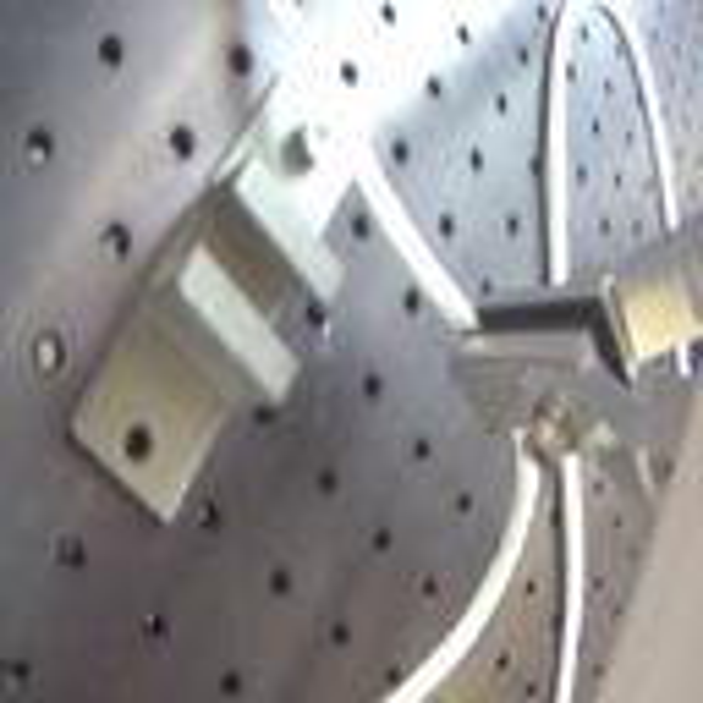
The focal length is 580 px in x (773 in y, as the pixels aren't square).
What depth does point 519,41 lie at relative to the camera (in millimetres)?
216

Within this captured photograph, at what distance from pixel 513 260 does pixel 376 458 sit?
83mm

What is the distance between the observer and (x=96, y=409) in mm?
120

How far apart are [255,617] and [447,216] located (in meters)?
0.115

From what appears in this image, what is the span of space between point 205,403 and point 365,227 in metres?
0.066

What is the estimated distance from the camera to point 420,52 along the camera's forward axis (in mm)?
184

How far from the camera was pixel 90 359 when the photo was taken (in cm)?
12.4

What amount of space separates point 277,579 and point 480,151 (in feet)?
0.429

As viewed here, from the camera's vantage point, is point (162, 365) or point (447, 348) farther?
point (447, 348)

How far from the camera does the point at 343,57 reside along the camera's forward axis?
165mm

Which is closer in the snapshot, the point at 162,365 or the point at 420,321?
the point at 162,365

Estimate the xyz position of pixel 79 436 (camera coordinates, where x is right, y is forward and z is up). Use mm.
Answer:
(-62, 118, -14)

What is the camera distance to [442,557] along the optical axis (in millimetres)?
188

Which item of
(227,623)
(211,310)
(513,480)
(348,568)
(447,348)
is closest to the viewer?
(211,310)

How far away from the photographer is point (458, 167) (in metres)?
0.194

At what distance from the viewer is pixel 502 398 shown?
12.9cm

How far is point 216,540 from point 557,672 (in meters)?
0.168

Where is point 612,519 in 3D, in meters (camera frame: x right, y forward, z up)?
(0.124, 0.259, -0.060)

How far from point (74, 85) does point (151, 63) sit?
20 mm

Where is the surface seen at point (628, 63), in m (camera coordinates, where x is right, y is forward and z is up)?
(0.149, 0.277, 0.120)

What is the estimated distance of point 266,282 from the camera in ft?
0.471

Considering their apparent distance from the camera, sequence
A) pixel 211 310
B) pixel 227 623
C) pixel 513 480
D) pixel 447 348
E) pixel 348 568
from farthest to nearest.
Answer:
1. pixel 513 480
2. pixel 447 348
3. pixel 348 568
4. pixel 227 623
5. pixel 211 310

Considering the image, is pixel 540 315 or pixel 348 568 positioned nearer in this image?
pixel 540 315
